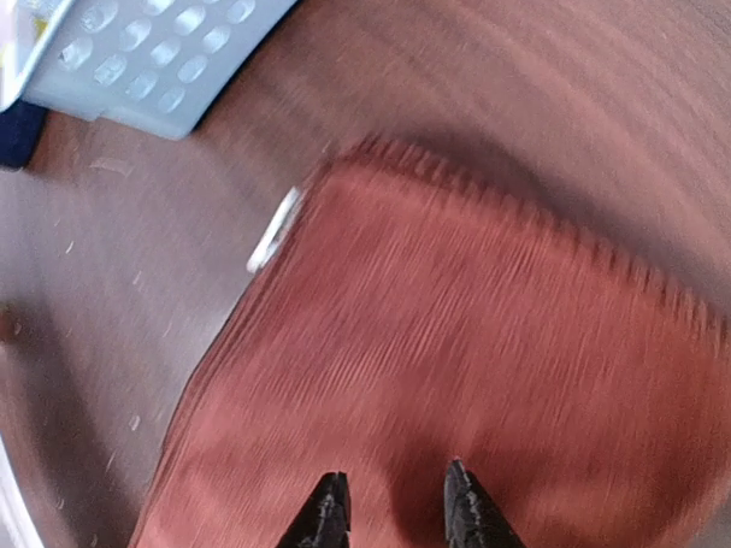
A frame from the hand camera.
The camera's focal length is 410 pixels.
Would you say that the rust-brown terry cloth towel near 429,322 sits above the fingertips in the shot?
Yes

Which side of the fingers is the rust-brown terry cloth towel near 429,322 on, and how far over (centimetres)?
Right 0.8 centimetres

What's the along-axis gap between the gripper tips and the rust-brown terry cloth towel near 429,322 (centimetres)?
~3.0 centimetres

